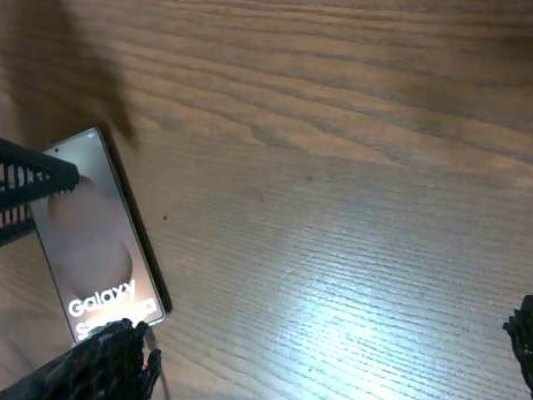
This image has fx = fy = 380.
How far should I advance the hand so its fingertips are level with the phone @ 104,269?
=> 17.9 cm
How much lateral travel brings the tool tip in line with the phone @ 104,269?
=> 17.1 cm left
